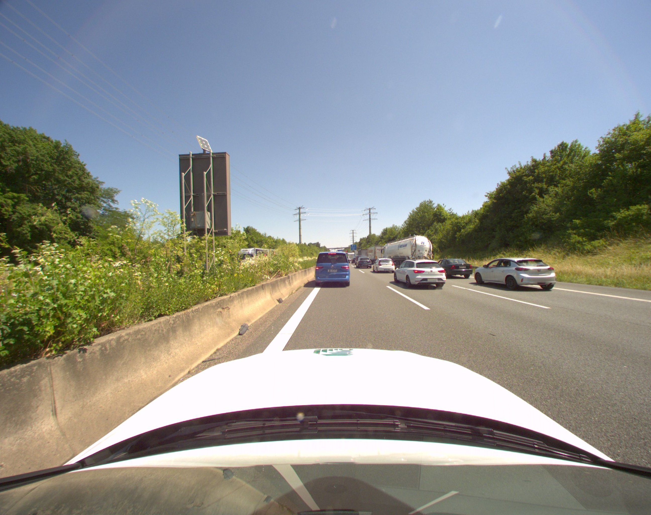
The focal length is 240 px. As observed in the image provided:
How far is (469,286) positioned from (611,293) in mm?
4826

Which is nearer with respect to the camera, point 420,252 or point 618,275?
point 618,275

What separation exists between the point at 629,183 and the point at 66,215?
3316cm

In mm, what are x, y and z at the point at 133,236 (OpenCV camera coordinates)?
(-3153, -312, 3918)

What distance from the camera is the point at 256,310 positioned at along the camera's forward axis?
6321 millimetres

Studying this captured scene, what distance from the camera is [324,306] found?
303 inches

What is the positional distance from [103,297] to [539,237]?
104 ft

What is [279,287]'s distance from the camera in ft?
29.4

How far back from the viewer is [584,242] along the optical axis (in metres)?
19.1

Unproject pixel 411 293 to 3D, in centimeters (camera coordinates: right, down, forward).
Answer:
(346, 155, 1032)

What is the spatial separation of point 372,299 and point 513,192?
97.9ft

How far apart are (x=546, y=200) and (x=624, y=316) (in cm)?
2409

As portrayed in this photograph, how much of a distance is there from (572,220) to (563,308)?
23.3 metres

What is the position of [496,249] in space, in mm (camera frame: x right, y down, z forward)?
(20165, -759, 29450)

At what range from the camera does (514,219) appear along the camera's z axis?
91.8 feet

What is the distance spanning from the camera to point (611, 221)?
18490mm

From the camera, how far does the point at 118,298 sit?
258 cm

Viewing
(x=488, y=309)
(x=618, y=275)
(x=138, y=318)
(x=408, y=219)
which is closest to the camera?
(x=138, y=318)

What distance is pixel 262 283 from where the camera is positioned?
749 cm

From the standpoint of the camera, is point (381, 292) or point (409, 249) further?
point (409, 249)

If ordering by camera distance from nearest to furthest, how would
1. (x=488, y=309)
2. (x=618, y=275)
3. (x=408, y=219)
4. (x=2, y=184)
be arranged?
(x=488, y=309) < (x=618, y=275) < (x=2, y=184) < (x=408, y=219)

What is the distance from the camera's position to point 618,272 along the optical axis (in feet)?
40.3

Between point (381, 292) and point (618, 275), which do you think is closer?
point (381, 292)
